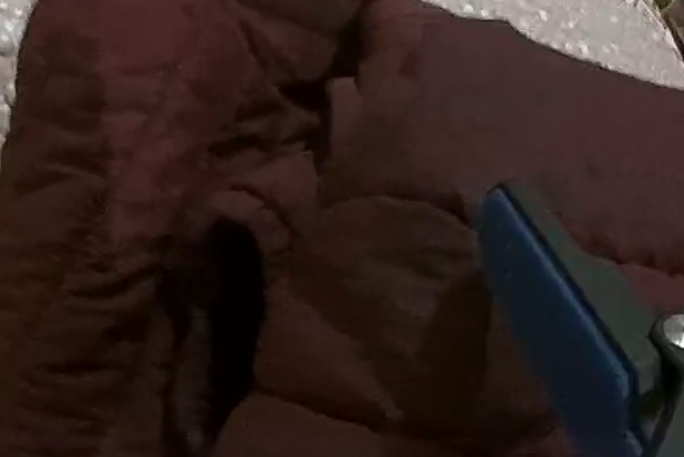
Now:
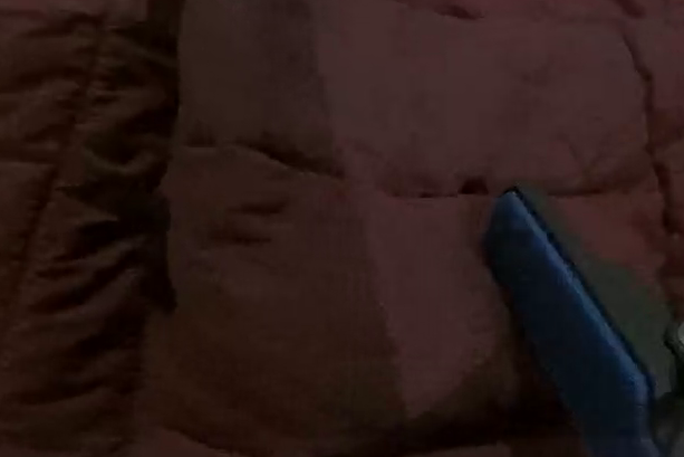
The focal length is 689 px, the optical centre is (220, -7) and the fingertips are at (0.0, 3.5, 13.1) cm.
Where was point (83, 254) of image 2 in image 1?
[124, 256]
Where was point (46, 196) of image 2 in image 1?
[104, 203]
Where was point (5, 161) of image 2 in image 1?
[76, 168]
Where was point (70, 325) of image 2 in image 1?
[102, 316]
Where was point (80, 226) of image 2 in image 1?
[126, 233]
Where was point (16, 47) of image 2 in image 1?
[107, 76]
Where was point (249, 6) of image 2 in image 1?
[275, 77]
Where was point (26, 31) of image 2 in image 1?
[119, 66]
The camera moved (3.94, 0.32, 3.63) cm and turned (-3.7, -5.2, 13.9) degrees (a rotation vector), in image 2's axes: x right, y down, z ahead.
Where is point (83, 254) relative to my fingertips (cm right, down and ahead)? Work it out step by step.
In image 1: (124, 256)
Lens distortion: large, but it has little effect on this depth
With the camera's turn undone = (124, 256) rotated by (3.7, 5.2, -13.9) degrees = (247, 213)
Disparity in x = 247 - 83 = 164 px
Pixels from centre = 247 - 220 = 27 px
Depth = (focal length × move right - pixels from centre × move ahead) / disparity = (689 × 3.94 - 27 × 3.63) / 164 = (2714.66 - 98.01) / 164 = 2616.65 / 164 = 16.0 cm
Right of the camera ≈ -3.4 cm
Down from the camera ≈ 6.4 cm
Offset = (right, down, depth) - fingertips = (-3.4, 6.4, 16.0) - (0.0, 3.5, 13.1) = (-3.4, 2.9, 2.9) cm
Would closing now pinch that exact spot? no
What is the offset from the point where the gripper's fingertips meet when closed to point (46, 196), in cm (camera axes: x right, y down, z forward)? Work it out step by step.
In image 1: (104, 203)
Lens distortion: large, but it has little effect on this depth
With the camera's turn undone = (104, 203) rotated by (3.7, 5.2, -13.9) degrees = (215, 168)
Disparity in x = 215 - 46 = 169 px
Pixels from centre = 215 - 220 = -5 px
Depth = (focal length × move right - pixels from centre × move ahead) / disparity = (689 × 3.94 - (-5) × 3.63) / 169 = (2714.66 - (-18.15)) / 169 = 2732.81 / 169 = 16.2 cm
Right of the camera ≈ -4.3 cm
Down from the camera ≈ 5.0 cm
Offset = (right, down, depth) - fingertips = (-4.3, 5.0, 16.2) - (0.0, 3.5, 13.1) = (-4.3, 1.5, 3.1) cm
Would closing now pinch that exact spot? no
